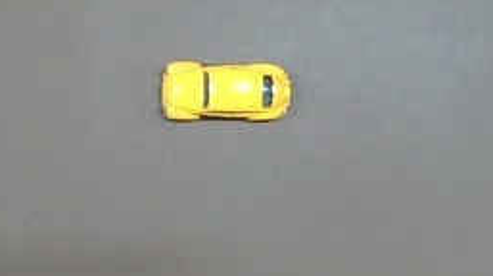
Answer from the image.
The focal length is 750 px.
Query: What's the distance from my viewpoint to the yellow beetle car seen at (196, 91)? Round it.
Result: Around 59 centimetres.
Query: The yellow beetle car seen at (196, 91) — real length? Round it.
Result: Roughly 10 centimetres.
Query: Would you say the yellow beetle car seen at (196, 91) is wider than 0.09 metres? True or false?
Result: False
